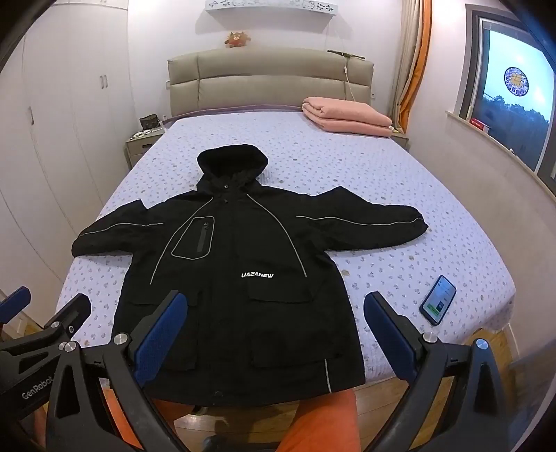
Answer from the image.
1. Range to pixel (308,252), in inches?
about 21.0 in
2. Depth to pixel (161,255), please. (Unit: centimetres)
about 50.3 cm
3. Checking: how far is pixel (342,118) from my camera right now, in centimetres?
about 127.0 cm
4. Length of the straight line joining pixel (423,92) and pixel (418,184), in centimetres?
about 144.3 cm
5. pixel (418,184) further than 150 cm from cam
no
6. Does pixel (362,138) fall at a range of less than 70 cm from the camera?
no
